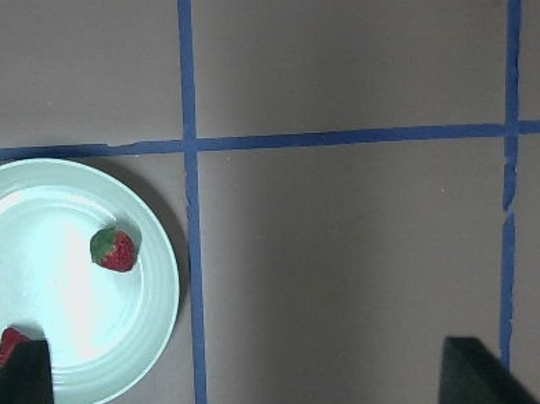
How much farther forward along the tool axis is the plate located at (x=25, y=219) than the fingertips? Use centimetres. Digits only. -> 33.7
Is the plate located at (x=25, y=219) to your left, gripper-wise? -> Yes.
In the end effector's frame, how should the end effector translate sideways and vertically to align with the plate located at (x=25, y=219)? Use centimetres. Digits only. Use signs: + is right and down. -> -15.3, 5.0
